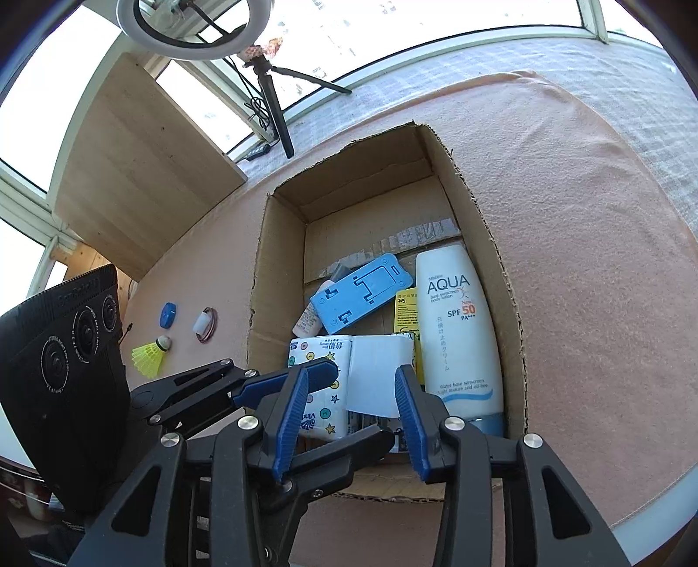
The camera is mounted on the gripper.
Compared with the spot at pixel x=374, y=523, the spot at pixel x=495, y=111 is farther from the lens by 7.3 cm.
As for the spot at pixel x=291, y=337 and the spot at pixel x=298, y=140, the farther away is the spot at pixel x=298, y=140.
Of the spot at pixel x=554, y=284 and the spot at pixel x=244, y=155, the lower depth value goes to the spot at pixel x=554, y=284.
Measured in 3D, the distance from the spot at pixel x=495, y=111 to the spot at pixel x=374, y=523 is 43.1 cm.
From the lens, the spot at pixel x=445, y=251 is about 17.4 cm away.
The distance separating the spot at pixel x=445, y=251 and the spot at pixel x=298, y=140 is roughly 38.6 cm.
